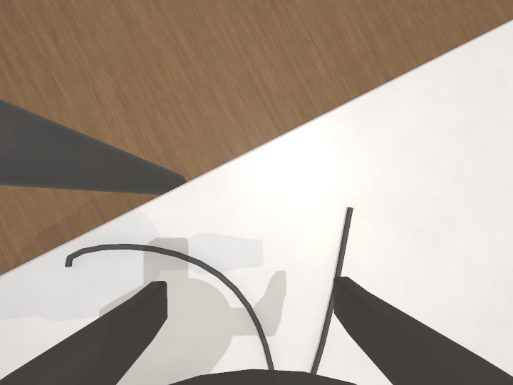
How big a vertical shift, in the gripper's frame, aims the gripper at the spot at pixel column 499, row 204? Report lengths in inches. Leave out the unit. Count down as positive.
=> -1.8
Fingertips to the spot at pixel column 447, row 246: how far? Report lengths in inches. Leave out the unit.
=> 8.8
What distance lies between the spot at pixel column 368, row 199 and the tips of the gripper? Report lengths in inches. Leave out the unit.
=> 6.4
